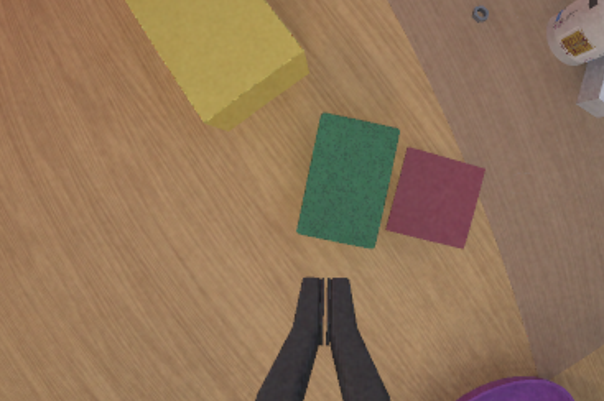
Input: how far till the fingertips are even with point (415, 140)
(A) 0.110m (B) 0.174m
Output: B
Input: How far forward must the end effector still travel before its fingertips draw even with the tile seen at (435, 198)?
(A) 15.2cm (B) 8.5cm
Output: A
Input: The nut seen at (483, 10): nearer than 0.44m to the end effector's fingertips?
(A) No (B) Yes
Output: B
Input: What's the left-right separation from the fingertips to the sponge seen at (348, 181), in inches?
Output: Right by 0.6in
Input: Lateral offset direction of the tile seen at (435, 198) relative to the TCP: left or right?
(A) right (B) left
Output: A
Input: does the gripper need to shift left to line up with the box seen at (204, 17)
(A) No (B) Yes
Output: B
